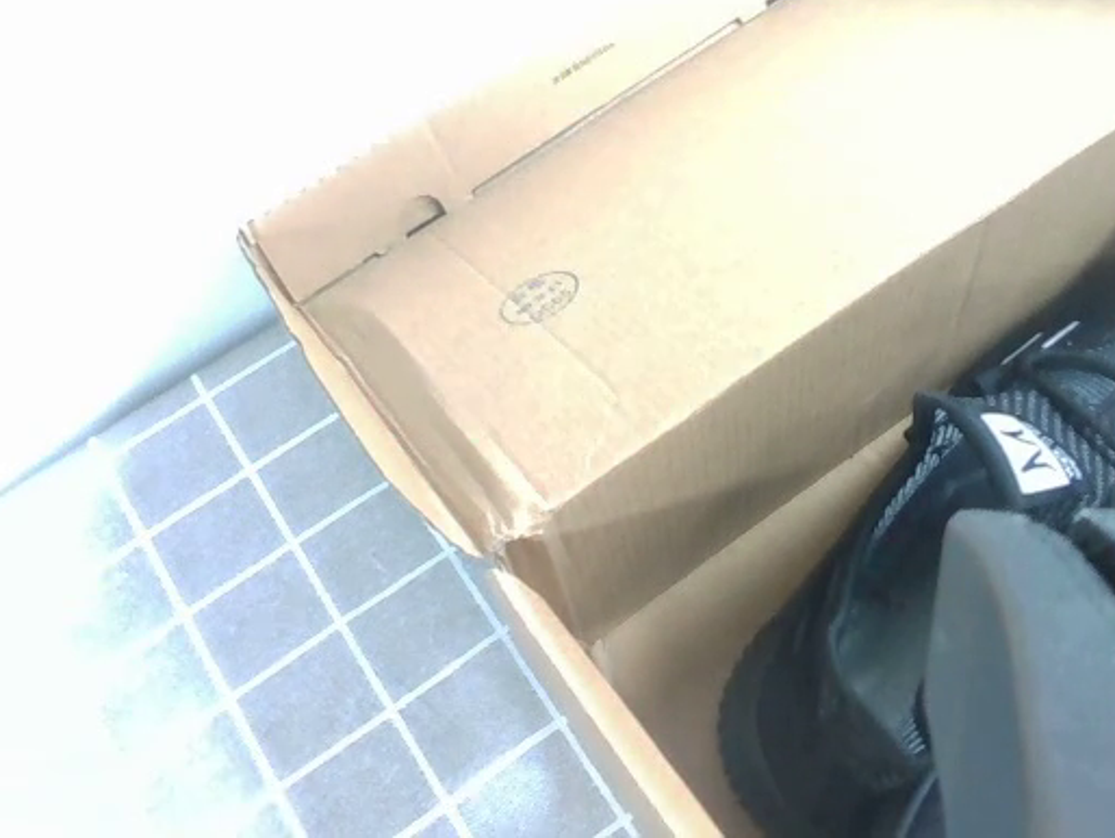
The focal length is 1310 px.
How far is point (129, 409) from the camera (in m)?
0.574
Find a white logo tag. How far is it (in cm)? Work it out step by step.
Pixel: (1037, 467)
Edges: (1014, 417), (1054, 489)
Size in pixels = sqrt((1054 - 1014)**2 + (489 - 417)**2) = 82 px
Actual size ~ 2.5 cm
Depth = focal length * actual size / size in pixels = 1310 * 2.5 / 82 = 39.9 cm
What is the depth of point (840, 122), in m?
0.481
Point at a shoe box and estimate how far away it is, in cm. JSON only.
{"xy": [628, 307], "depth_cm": 44.3}
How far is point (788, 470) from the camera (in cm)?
46.7
